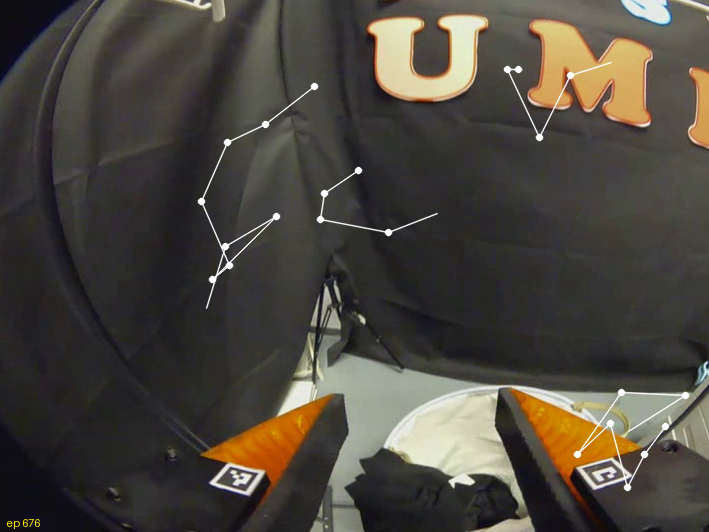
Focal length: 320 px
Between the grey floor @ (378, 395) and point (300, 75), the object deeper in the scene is the grey floor @ (378, 395).
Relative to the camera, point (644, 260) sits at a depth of 64.9 cm.
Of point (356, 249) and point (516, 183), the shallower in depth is point (516, 183).
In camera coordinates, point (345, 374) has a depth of 112.3 cm.
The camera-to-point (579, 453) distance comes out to 6.8 cm.
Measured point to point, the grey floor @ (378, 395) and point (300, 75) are 121.1 cm apart.
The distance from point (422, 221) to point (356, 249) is 25.7 cm.
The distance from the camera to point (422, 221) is 88.7 cm.
